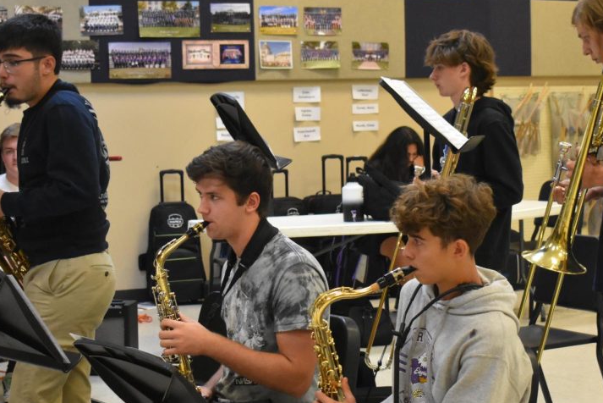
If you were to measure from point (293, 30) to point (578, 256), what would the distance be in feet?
14.8

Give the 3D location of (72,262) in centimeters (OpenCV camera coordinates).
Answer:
(-72, 19, 348)

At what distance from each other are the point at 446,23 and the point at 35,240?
21.0 feet

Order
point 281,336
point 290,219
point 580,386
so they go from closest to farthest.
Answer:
point 281,336 < point 580,386 < point 290,219

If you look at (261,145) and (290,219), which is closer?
(261,145)

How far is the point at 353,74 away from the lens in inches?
358

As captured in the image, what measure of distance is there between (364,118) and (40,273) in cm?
597

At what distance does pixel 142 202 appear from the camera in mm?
8606

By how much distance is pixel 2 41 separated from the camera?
3.47 meters

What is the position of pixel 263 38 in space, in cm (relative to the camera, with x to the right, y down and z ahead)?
(-30, -129, 882)

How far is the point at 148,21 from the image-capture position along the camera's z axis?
27.7 feet

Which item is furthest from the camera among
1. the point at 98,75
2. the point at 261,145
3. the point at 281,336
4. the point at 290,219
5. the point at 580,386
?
the point at 98,75

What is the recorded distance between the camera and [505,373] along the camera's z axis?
246 cm

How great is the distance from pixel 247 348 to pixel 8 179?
2906 millimetres

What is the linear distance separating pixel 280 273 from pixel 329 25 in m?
6.25

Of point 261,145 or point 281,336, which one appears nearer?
point 281,336

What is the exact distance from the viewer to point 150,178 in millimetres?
8618

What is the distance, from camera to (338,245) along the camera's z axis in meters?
7.16

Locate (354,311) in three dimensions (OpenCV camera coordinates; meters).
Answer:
(0.31, 0.63, 6.35)

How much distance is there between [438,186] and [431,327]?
34cm

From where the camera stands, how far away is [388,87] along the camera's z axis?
3.98m

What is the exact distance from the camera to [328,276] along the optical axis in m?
7.63

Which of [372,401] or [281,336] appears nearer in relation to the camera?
[281,336]
